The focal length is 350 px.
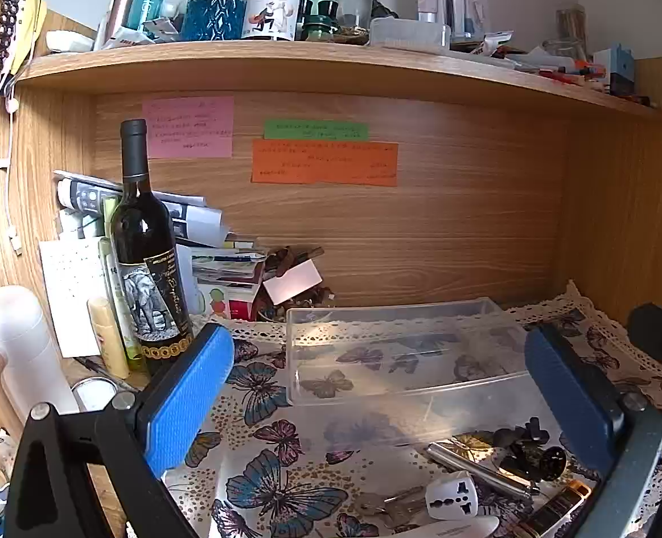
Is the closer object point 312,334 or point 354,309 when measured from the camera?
point 354,309

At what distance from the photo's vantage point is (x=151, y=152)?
1.432 ft

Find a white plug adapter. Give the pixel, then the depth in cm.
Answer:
(452, 498), 20.2 cm

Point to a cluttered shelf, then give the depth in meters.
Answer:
(323, 58), 0.231 meters

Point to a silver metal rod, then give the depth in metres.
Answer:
[479,471], 0.242 metres

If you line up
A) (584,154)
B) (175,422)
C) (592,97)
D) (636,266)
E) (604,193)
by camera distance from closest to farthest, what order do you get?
1. (175,422)
2. (592,97)
3. (636,266)
4. (604,193)
5. (584,154)

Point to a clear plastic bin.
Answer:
(402, 354)

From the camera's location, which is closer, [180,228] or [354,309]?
[180,228]

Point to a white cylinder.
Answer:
(21,349)

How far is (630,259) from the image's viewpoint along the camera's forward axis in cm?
35.7

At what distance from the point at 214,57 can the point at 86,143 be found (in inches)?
12.65

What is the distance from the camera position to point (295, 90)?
412 mm

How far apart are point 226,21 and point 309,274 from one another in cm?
31.0

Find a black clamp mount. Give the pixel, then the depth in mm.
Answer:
(530, 454), 257 mm

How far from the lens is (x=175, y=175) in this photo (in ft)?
1.49

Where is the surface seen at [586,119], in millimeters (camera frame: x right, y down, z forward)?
(402, -231, 408)

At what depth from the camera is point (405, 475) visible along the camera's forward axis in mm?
259

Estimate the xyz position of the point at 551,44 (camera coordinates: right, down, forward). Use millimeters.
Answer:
(296, -304, 333)

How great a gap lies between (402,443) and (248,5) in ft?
1.38

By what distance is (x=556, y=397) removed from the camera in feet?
0.26

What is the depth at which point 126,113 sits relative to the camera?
0.41m

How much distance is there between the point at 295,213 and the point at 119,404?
0.43 m

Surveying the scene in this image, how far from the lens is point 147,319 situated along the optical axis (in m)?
0.32
